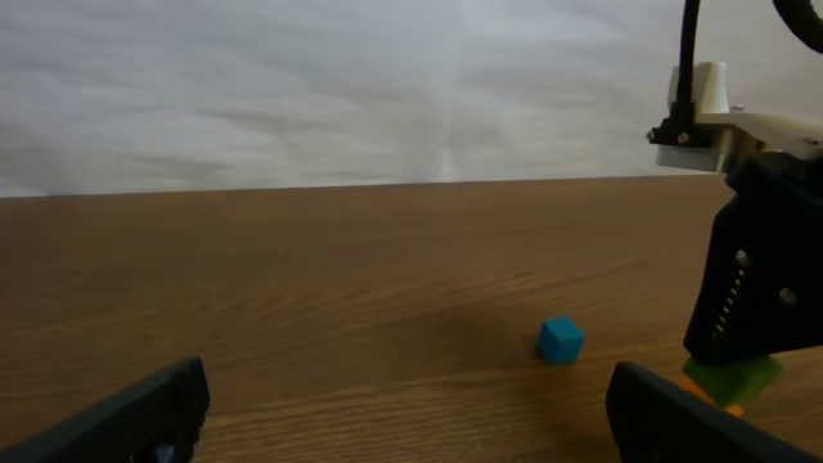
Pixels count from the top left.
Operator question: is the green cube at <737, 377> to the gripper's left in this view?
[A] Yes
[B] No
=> B
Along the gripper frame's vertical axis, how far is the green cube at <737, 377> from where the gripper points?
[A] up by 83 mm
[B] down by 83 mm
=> B
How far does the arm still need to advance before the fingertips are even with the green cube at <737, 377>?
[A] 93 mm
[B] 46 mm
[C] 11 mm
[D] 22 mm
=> A
